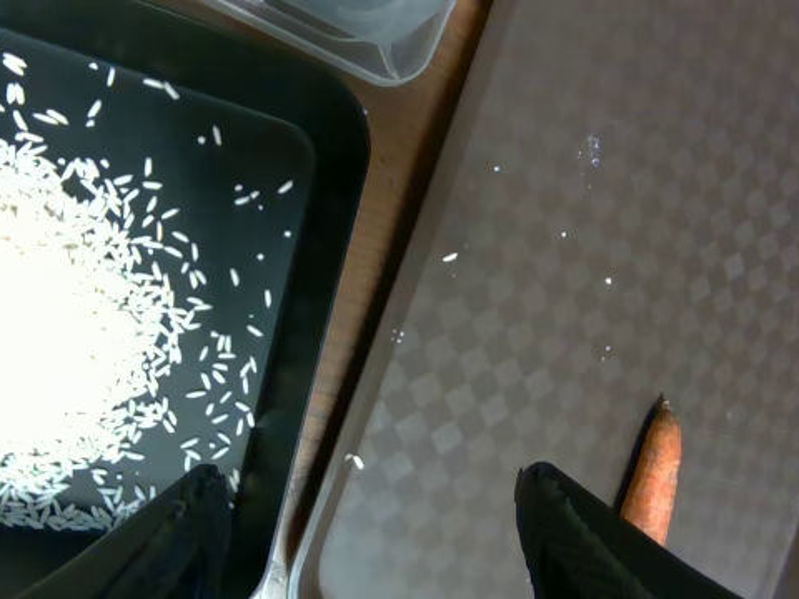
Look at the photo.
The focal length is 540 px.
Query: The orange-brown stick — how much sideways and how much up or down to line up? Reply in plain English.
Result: Lining the jaws up with the orange-brown stick requires a translation of 5.2 inches right and 5.0 inches down.
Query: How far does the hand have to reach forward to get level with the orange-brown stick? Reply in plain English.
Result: The axial distance from the jaws to the orange-brown stick is 4.4 inches.
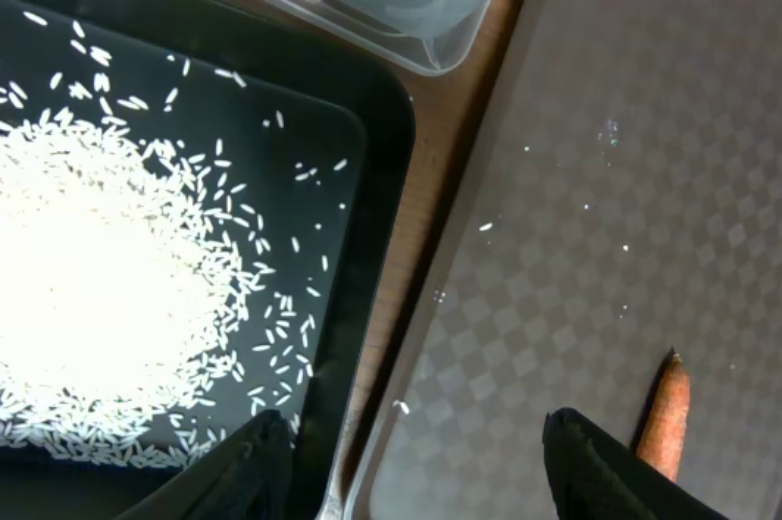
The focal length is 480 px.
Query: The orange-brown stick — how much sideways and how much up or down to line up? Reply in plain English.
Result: Lining the jaws up with the orange-brown stick requires a translation of 5.2 inches right and 5.0 inches down.
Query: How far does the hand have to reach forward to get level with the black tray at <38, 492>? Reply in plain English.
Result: The axial distance from the jaws to the black tray is 2.0 inches.
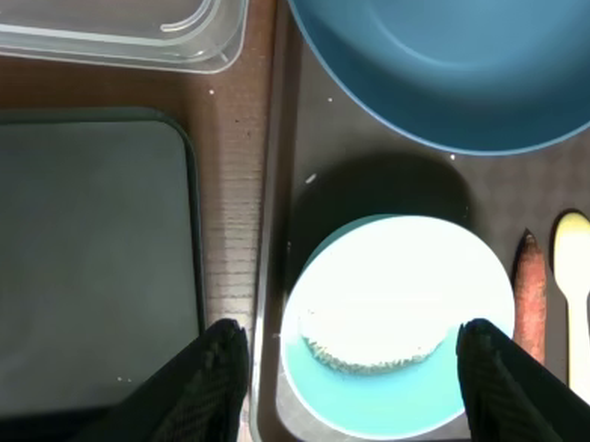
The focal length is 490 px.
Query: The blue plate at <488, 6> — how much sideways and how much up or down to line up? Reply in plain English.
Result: Lining the jaws up with the blue plate at <488, 6> requires a translation of 3.0 inches right and 1.4 inches up.
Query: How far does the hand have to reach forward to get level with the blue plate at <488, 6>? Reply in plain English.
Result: The axial distance from the jaws to the blue plate at <488, 6> is 8.2 inches.
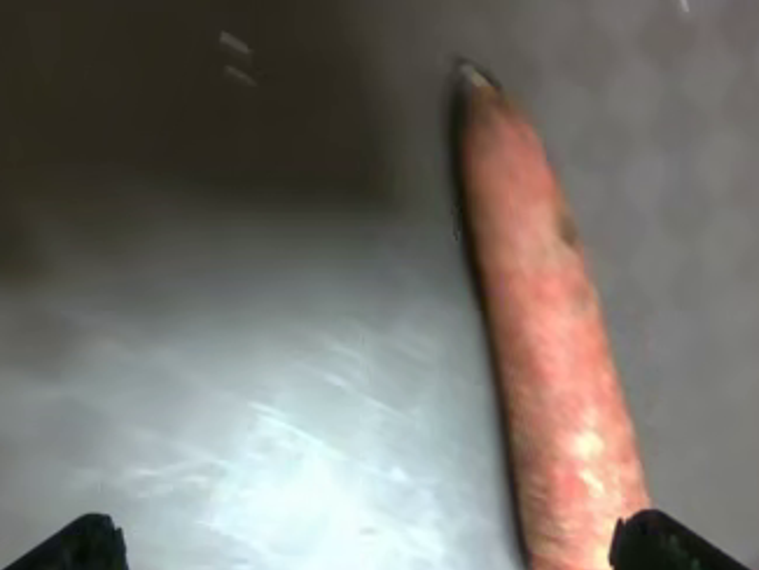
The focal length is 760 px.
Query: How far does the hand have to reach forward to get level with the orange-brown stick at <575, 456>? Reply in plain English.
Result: The axial distance from the jaws to the orange-brown stick is 1.7 inches.
